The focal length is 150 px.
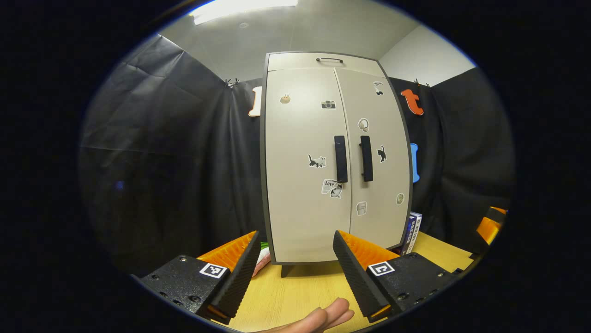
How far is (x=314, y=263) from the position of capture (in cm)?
41.3

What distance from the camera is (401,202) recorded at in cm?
40.5

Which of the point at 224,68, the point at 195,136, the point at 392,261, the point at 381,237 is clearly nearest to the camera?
the point at 392,261

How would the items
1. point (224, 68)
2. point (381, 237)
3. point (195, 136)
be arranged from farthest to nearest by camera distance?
point (224, 68) → point (195, 136) → point (381, 237)

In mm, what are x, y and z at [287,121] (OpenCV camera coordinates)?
(-20, -164, 416)

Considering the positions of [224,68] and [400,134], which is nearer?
[400,134]

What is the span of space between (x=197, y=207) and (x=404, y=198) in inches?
35.63

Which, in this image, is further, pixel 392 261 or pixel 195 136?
pixel 195 136

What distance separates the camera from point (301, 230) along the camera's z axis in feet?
1.37

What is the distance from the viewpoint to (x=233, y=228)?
33.56 inches

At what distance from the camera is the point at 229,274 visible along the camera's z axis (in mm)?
62

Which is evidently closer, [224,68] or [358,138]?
[358,138]

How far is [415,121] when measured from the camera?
0.73 metres

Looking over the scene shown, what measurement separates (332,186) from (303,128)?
210 millimetres

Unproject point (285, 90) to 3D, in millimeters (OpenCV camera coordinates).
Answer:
(-30, -296, 420)

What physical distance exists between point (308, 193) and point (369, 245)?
12.42 inches

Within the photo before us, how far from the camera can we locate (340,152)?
400mm

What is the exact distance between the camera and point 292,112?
1.367ft

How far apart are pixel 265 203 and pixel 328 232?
0.22m

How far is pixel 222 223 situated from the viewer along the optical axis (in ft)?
2.59

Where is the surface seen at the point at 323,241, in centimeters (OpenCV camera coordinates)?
(9.1, 25.8, 41.4)

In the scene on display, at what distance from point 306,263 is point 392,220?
34.4cm
